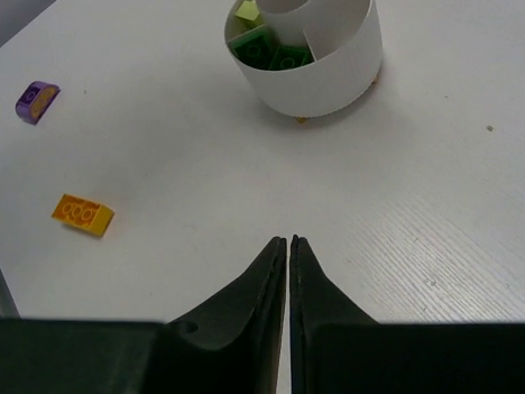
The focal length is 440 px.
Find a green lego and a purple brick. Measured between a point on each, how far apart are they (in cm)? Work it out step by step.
Green lego: at (288, 57), depth ≈ 41.7 cm
Purple brick: at (39, 95), depth ≈ 60.7 cm
Difference across the image ≈ 35.6 cm
Depth difference = 60.7 − 41.7 = 19.0 cm
Distance = √(difference across the image² + depth difference²) = √(35.6² + 19.0²) = 40.4 cm
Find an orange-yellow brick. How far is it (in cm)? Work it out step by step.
Position in the image: (91, 217)
Edge pixels: (78, 227), (88, 200)
Apparent span = √((88 − 78)² + (227 − 200)²) = 29 px
Real span ≈ 3.3 cm
Depth = focal length × real span / apparent span = 440 × 3.3 / 29 = 50.1 cm
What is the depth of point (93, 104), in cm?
59.5
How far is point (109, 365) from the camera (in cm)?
3.2
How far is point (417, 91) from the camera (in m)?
0.451
